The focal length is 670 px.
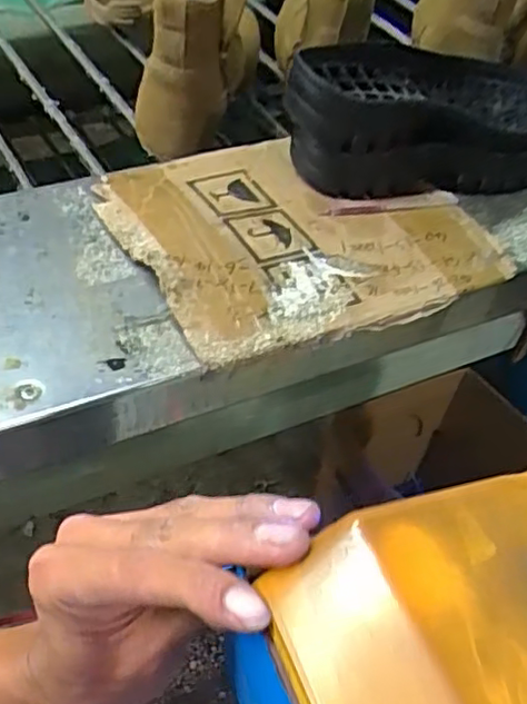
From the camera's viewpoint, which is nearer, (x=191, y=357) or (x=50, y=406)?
(x=50, y=406)

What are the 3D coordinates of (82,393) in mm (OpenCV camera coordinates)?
(-116, 30, 432)

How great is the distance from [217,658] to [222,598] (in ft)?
2.955

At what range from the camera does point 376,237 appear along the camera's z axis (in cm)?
58.7

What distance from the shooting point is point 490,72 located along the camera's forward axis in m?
0.729

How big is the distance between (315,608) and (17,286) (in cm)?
38.4

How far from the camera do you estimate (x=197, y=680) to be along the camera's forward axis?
0.972 m

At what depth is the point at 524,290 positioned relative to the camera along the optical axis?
0.609m

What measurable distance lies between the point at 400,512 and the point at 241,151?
0.496 meters

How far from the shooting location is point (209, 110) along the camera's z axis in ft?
2.409

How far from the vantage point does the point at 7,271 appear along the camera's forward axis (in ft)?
1.680

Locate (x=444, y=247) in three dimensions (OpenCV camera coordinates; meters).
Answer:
(0.146, -0.074, 0.594)

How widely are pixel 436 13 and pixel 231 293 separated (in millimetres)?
560

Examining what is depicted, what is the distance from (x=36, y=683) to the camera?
0.266 m

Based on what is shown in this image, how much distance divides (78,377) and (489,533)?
305 mm

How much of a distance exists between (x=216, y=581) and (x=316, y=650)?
1.59 inches

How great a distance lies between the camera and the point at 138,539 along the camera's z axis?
0.775ft

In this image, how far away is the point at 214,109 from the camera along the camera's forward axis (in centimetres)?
73.7

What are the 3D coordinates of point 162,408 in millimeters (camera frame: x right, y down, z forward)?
(-70, 43, 465)
